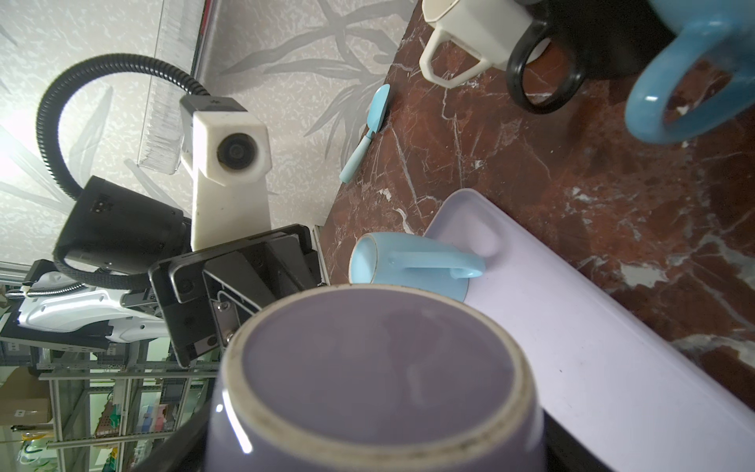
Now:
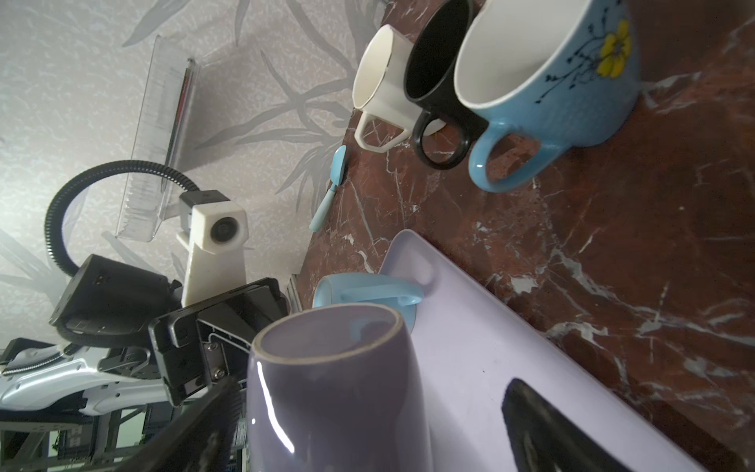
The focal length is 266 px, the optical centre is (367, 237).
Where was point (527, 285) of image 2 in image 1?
[648, 277]
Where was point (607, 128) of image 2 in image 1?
out of view
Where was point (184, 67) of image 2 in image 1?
out of view
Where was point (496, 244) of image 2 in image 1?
[601, 219]
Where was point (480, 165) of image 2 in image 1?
[653, 98]
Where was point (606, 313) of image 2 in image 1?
out of view
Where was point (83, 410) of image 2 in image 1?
[109, 337]
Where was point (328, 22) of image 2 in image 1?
out of view
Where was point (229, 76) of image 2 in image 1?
out of view
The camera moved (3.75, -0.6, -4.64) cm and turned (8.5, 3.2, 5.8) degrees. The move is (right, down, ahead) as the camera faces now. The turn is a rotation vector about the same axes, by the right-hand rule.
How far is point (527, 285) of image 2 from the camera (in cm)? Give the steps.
Match in image 1: (648, 277)
Lens distortion: small
With the camera's turn undone = (648, 277) rotated by (-8.5, -3.2, -5.8) degrees = (629, 288)
Parallax in x = 629 - 527 = 102 px
Pixels from centre = 629 - 367 = 262 px
Depth = (focal length * move right - pixels from centre * move ahead) / parallax = (266 * 3.75 - 262 * (-4.64)) / 102 = (997.5 - (-1215.68)) / 102 = 2213.18 / 102 = 21.7 cm
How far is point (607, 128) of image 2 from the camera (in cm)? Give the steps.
Match in image 1: out of view, so can't triangulate
Depth by eye ≈ 17.7 cm
